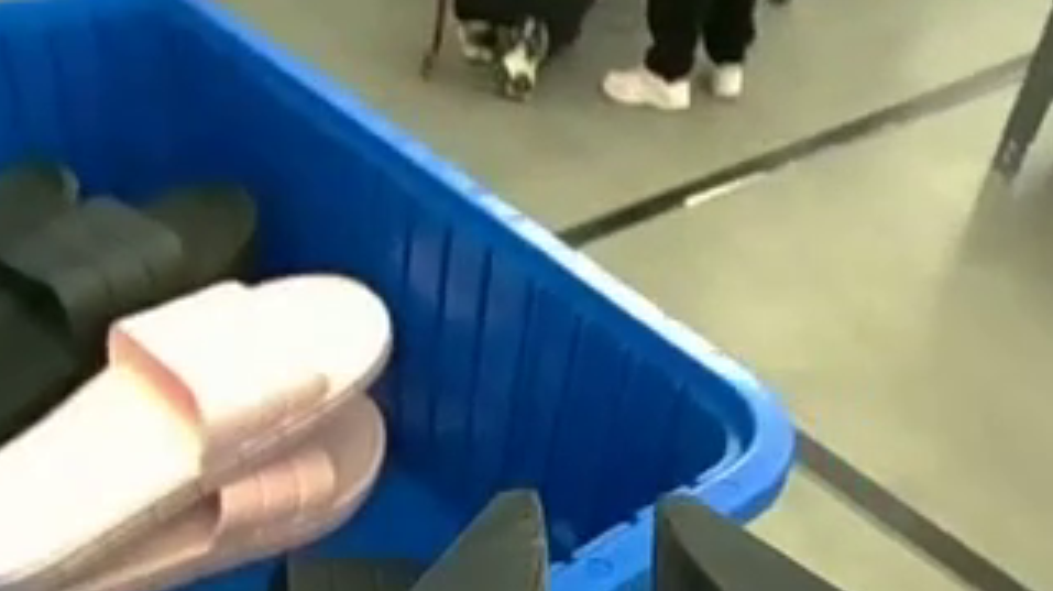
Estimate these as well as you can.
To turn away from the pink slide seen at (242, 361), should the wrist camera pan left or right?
right
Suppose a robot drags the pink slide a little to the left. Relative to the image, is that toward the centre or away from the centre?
away from the centre
